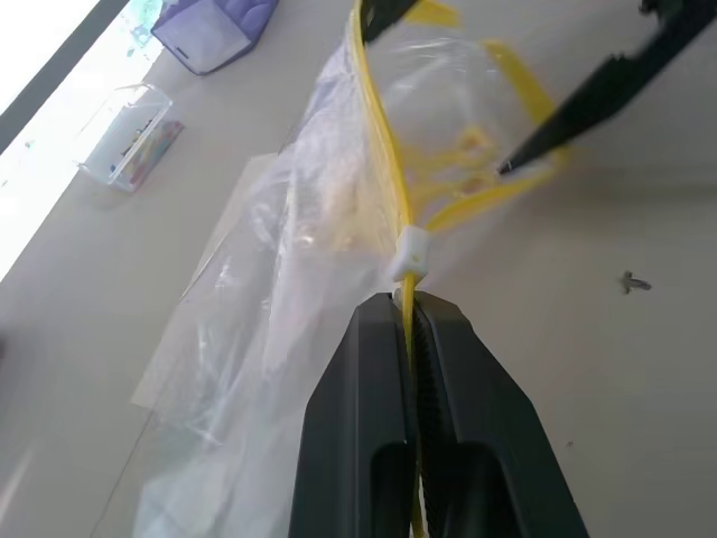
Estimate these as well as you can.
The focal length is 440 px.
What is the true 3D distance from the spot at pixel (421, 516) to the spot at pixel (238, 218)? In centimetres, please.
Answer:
approx 23.4 cm
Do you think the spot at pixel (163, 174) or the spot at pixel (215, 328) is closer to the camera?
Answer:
Should be the spot at pixel (215, 328).
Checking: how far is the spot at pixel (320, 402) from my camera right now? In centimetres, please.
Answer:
Maybe 6.8 cm.
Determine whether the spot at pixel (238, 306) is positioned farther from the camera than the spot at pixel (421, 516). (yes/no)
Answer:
Yes.
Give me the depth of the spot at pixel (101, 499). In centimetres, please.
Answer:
That's 22.0 cm.
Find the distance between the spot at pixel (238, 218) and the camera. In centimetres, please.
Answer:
Approximately 27.5 cm.
